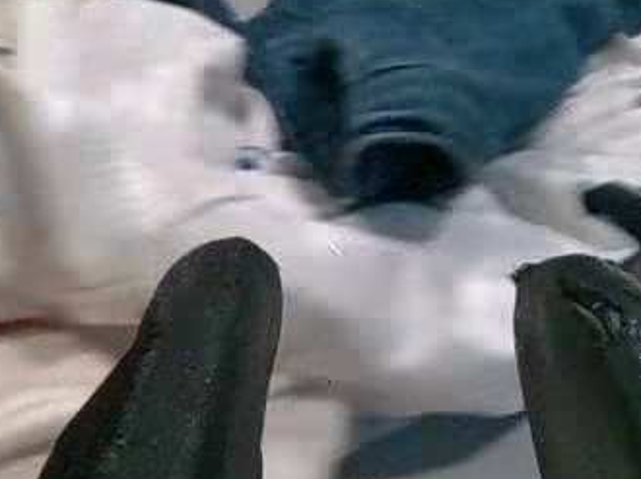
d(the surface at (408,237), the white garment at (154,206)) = 3.4 inches.
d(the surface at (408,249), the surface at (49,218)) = 3.8 inches.
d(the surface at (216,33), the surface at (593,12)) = 7.3 inches.
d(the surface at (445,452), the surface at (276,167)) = 4.3 inches.
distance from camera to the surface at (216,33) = 12.1 inches.
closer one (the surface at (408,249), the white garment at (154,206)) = The white garment at (154,206).
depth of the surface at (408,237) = 9.1 inches.
